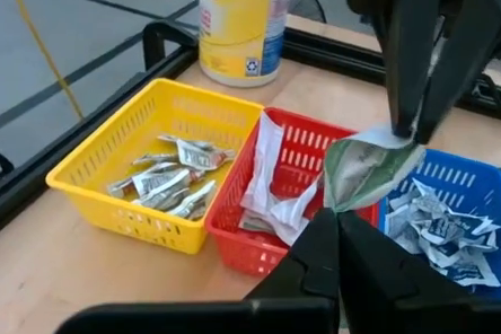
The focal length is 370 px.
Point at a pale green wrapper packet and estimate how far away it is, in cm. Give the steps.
Position in the image: (363, 170)
Edges: (324, 183), (424, 148)
Span in pixels = sqrt((424 - 324)**2 + (183 - 148)**2) = 106 px
Actual span ~ 3.0 cm
Distance = focal length * actual span / span in pixels = 370 * 3.0 / 106 = 10.5 cm
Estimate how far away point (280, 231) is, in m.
0.291
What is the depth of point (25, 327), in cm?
22.1
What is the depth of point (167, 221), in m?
0.235
